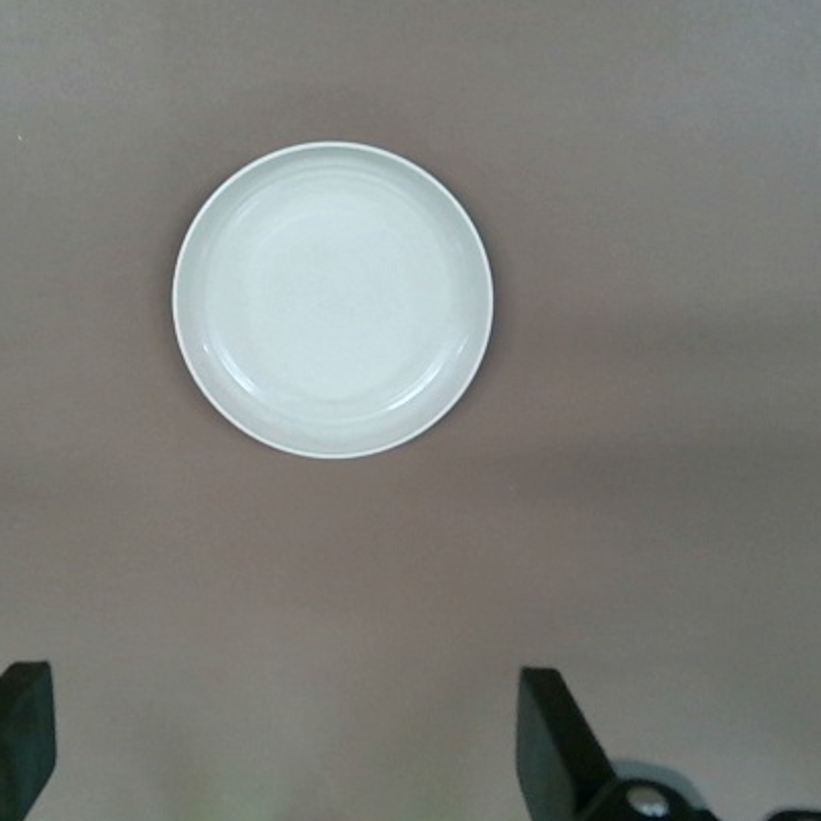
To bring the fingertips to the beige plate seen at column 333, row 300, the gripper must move 0.2 in right, 3.2 in up and 14.0 in forward.
